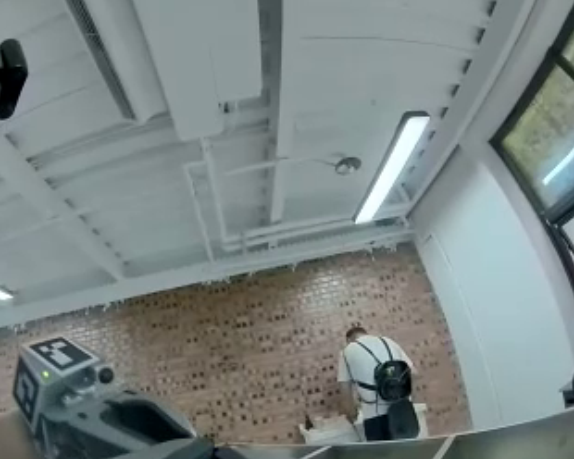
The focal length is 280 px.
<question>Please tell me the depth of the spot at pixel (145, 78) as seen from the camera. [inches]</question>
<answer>47.0 in or so.</answer>
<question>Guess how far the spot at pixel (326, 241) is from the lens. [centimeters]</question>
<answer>I'd estimate 307.8 cm.</answer>
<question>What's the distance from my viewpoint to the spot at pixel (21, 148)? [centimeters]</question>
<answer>Its depth is about 136.1 cm.</answer>
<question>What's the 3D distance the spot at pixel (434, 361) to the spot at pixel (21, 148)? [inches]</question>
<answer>Roughly 152.2 in in a straight line.</answer>
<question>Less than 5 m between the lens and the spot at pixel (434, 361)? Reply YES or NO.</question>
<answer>YES.</answer>
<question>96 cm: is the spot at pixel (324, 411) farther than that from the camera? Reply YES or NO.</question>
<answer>YES.</answer>
